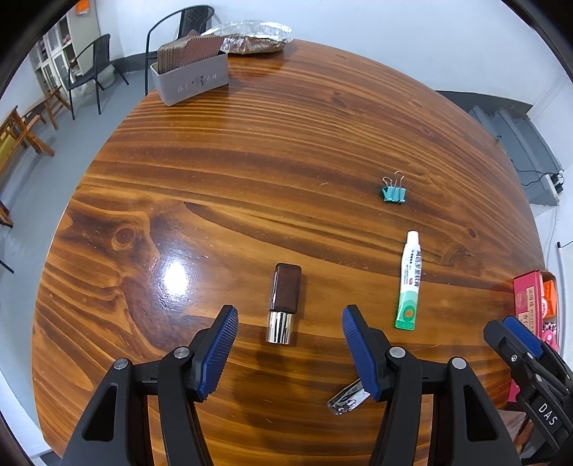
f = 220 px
| the glossy brown lipstick est. width | 0.8 inches |
| which nearer the glossy brown lipstick or the grained wooden worktop | the glossy brown lipstick |
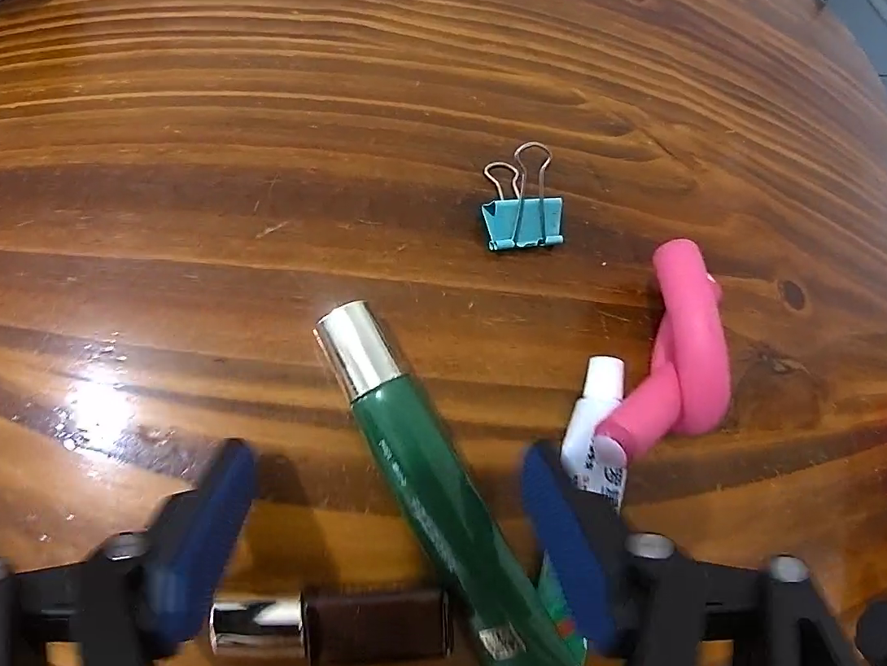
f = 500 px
| which nearer the pink knotted foam roller or the wooden table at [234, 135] | the pink knotted foam roller |
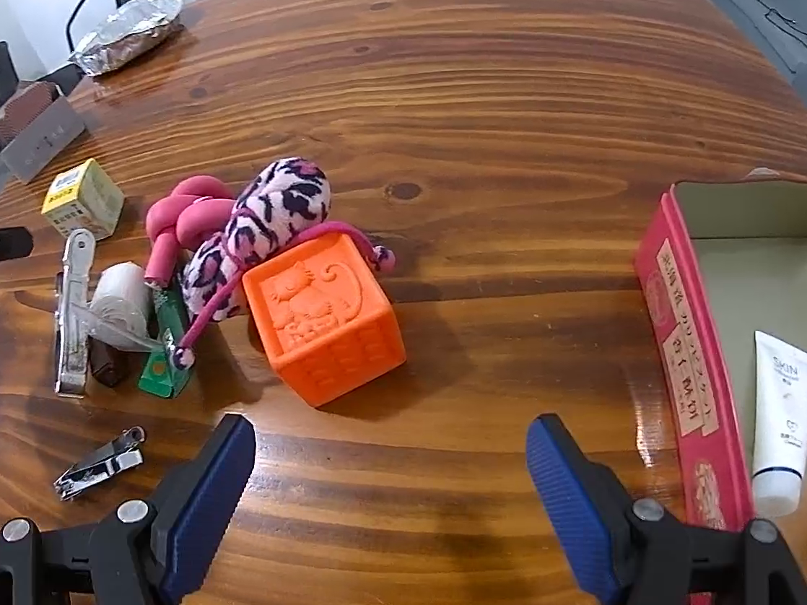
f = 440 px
| which nearer the red tin or the metal clip | the red tin |
